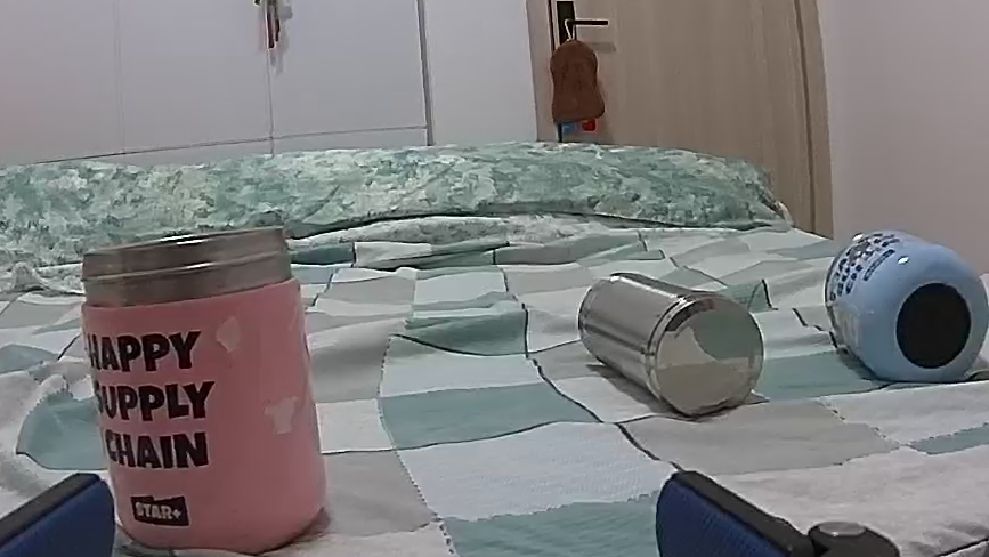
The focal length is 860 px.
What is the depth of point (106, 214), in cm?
127.0
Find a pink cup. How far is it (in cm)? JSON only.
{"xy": [197, 350], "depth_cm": 27.9}
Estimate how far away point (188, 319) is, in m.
0.279
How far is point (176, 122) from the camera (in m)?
2.332
